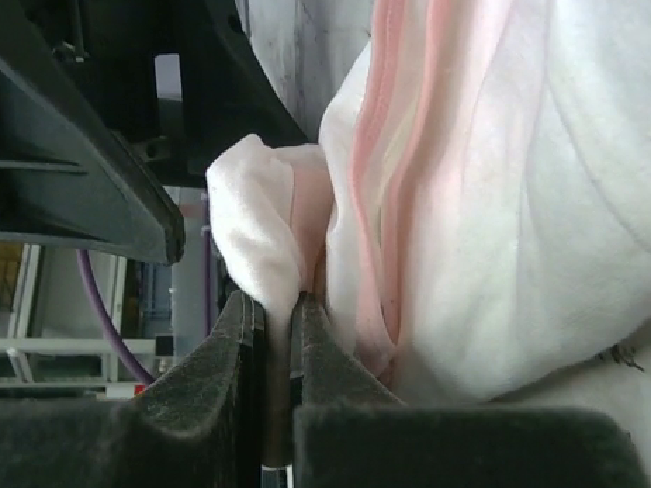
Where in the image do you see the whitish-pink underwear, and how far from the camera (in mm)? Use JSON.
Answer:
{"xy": [527, 172], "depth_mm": 85}

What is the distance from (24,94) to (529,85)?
0.137m

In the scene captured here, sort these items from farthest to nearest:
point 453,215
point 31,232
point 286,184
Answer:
point 31,232, point 286,184, point 453,215

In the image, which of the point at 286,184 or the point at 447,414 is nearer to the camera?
the point at 447,414

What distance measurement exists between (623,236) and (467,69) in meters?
0.055

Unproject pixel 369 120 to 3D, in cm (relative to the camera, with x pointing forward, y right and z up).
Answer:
(12.5, 1.0, 2.8)

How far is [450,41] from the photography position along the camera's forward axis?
0.116 meters

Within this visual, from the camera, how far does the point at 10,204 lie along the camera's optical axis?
0.174 meters

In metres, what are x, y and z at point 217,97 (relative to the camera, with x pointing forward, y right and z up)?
(0.210, -0.042, 0.056)

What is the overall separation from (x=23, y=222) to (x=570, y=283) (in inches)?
6.19

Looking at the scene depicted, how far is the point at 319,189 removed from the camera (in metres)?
0.139

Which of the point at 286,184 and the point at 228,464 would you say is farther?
the point at 286,184

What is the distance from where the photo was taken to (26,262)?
10.318ft

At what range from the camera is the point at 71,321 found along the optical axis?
317.6 cm

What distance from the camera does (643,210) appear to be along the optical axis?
65 mm

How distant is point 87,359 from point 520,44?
3376mm

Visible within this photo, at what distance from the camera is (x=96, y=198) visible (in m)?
0.153

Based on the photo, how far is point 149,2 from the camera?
208 millimetres
